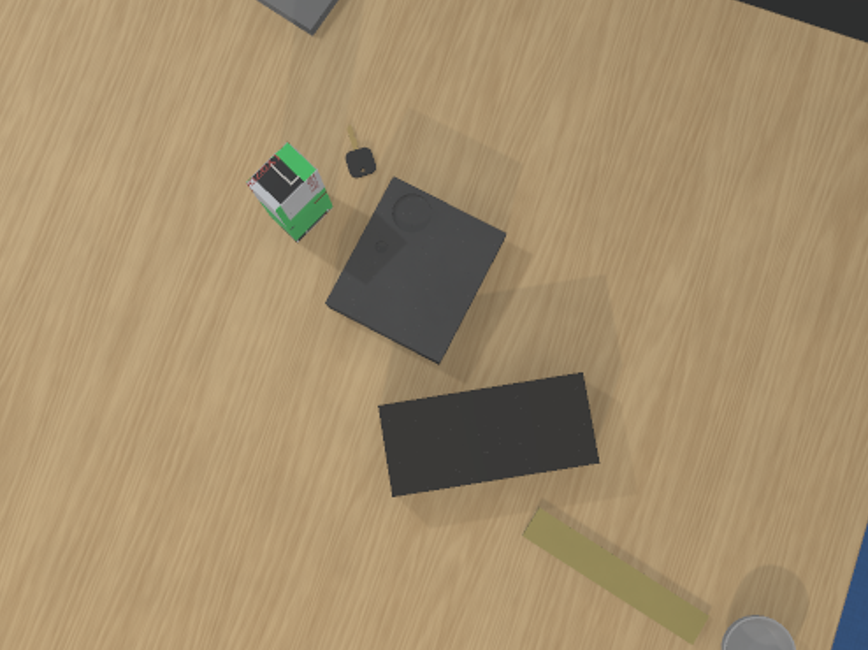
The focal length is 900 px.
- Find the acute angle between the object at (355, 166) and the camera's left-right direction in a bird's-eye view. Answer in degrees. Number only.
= 73
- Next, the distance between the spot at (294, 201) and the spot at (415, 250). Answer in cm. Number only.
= 13.4
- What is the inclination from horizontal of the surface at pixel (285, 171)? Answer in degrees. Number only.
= 0
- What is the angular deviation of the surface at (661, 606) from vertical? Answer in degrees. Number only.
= 90
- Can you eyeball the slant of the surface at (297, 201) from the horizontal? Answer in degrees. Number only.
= 89
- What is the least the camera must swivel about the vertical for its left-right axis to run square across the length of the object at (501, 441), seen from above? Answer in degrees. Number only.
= 77
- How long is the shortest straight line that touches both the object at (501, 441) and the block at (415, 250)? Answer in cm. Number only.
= 3.1
